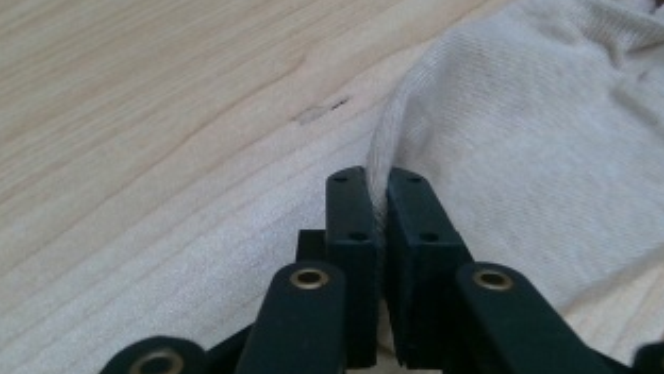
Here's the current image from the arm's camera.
depth reading for the spot at pixel (156, 279) - 114 mm
distance from camera to the spot at pixel (22, 211) - 122 mm
viewer distance to the spot at pixel (509, 45) - 129 mm
the spot at pixel (171, 166) range from camera - 129 mm
